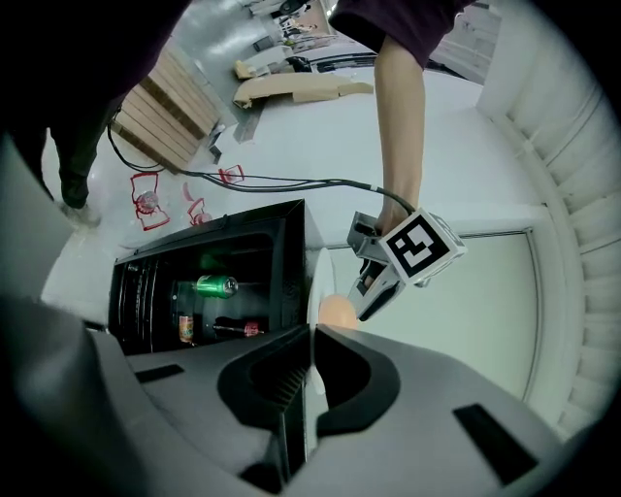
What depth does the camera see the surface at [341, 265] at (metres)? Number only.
0.775
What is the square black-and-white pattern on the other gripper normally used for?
It is a marker that lets a camera track the position and angle of the thing it is attached to.
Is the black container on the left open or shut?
It is open, with its contents in view.
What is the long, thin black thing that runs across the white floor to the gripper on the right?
It is a cable.
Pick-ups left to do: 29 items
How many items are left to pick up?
There are 29 items left to pick up.
